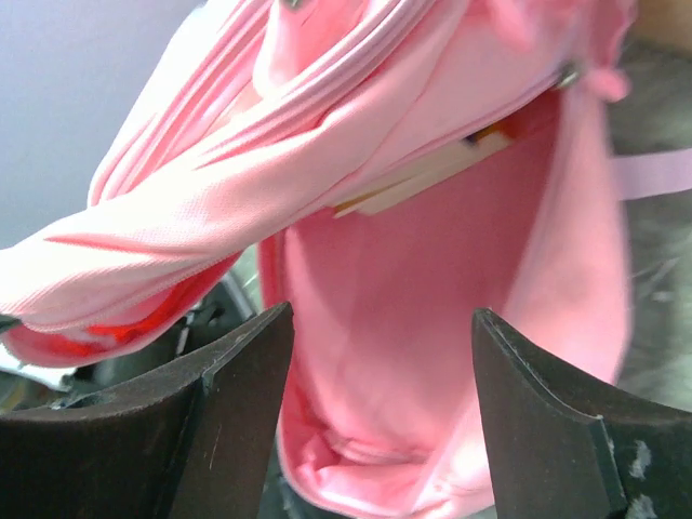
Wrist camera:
Prompt: How far away from the viewer does the surface at (487, 311) sit?
1) 7.3 centimetres
2) 13.8 centimetres
Response: 2) 13.8 centimetres

Prompt: How far away from the viewer does the surface at (102, 376) sit?
1) 108.6 centimetres
2) 40.8 centimetres
3) 66.5 centimetres
4) 25.0 centimetres
Response: 2) 40.8 centimetres

Prompt: How far from the camera would you say the surface at (451, 247) is?
1) 59.0 centimetres
2) 32.4 centimetres
Response: 2) 32.4 centimetres

Prompt: the depth at the surface at (576, 383)?
1) 8.1 centimetres
2) 5.1 centimetres
Response: 1) 8.1 centimetres

Prompt: What's the camera's distance to the surface at (487, 322)?
1) 12.4 centimetres
2) 6.7 centimetres
3) 22.9 centimetres
4) 3.6 centimetres
Response: 1) 12.4 centimetres

Prompt: How far from the camera would you say the surface at (305, 81) is?
1) 14.2 centimetres
2) 4.9 centimetres
3) 10.0 centimetres
4) 7.0 centimetres
Response: 1) 14.2 centimetres

